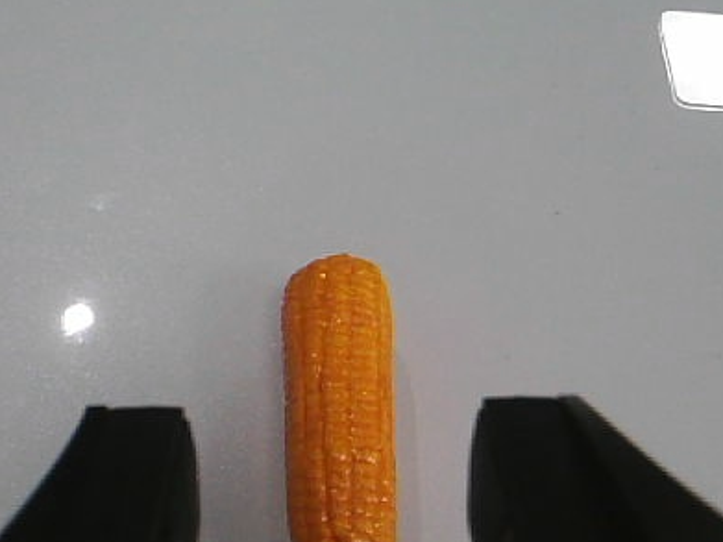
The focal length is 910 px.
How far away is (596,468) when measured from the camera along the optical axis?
4.04 inches

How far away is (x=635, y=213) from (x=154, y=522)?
15.20 inches

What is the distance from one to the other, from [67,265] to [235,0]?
0.193 m

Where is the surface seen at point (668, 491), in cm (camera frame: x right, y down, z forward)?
(3.1, 2.2, 9.6)

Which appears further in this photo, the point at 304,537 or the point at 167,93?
the point at 167,93

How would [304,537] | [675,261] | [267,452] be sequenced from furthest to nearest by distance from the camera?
[675,261], [267,452], [304,537]

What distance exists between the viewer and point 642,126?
0.475 metres

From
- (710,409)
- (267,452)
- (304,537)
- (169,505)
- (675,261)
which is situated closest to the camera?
(169,505)

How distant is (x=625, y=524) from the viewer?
0.306 ft

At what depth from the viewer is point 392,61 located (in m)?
0.488

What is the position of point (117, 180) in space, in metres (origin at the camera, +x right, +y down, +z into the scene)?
(-0.117, -0.043, 0.428)

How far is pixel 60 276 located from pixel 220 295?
0.234 feet

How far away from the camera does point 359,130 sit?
45.8cm

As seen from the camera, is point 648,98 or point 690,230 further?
point 648,98

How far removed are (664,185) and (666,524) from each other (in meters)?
0.388

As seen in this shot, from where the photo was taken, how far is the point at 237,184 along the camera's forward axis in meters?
0.433

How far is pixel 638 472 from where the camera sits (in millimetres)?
100

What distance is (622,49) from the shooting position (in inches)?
19.96

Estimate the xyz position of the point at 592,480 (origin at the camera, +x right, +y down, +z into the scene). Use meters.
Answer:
(0.025, 0.022, 0.102)

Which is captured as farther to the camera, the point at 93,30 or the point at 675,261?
the point at 93,30

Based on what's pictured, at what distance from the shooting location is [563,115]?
47.5 centimetres

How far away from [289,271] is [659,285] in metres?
0.167

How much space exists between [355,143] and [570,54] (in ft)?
0.454
